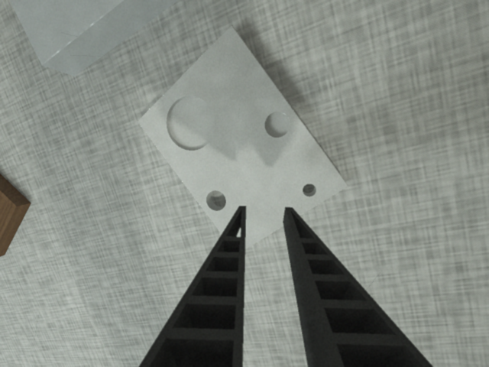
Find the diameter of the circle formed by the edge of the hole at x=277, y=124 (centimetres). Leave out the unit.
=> 1.7
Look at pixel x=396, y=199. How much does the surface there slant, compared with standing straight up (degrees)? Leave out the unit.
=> 90
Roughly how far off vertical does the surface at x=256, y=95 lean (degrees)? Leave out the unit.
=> 90
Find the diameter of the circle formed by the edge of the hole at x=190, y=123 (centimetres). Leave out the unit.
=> 3.8
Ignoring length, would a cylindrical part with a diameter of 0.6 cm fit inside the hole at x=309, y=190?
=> yes
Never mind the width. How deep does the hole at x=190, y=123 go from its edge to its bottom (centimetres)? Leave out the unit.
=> 0.4
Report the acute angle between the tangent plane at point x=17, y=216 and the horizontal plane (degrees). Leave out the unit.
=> 90
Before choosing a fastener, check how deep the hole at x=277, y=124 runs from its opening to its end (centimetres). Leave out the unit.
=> 0.5
